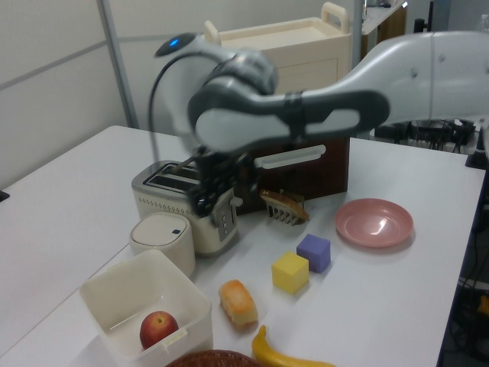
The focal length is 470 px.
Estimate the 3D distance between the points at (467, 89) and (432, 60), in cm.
5.4
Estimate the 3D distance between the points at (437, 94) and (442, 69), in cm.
3.0
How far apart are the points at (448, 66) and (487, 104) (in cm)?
6.8
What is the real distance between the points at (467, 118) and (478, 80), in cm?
6.7
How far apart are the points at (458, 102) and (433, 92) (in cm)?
3.2
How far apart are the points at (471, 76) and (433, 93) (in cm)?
4.4
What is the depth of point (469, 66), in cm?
54.3
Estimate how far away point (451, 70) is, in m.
0.548
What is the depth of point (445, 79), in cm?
55.2
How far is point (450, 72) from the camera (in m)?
0.549
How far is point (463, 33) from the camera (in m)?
0.569
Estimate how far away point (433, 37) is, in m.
0.572
